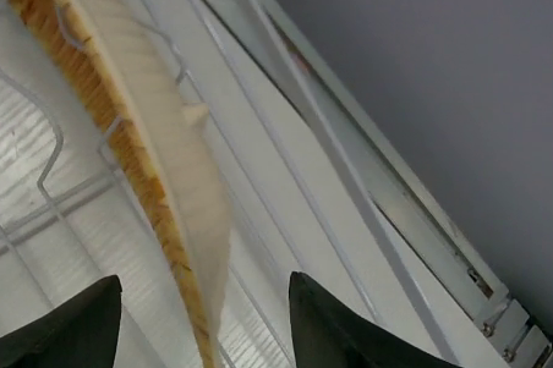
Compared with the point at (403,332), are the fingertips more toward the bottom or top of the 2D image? top
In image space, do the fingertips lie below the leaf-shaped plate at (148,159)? yes
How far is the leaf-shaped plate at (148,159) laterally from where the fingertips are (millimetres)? left: 18 millimetres
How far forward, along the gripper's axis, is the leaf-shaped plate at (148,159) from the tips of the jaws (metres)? 0.033 metres
